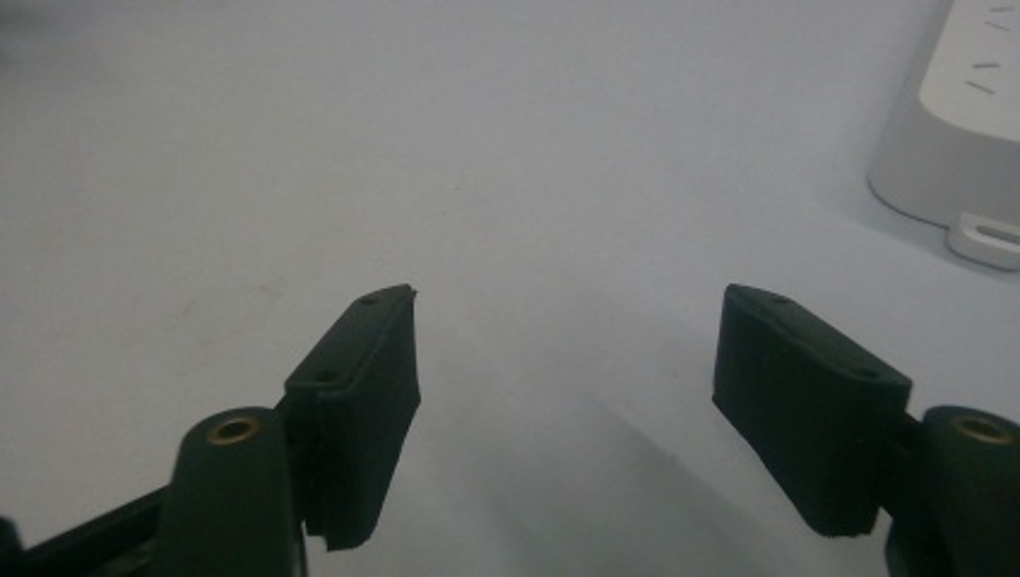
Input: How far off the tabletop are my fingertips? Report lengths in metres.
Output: I'd estimate 0.025 m.
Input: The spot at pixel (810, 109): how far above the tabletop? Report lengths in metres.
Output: Its height is 0.000 m.
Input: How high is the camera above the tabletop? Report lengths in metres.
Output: It's 0.116 m up.
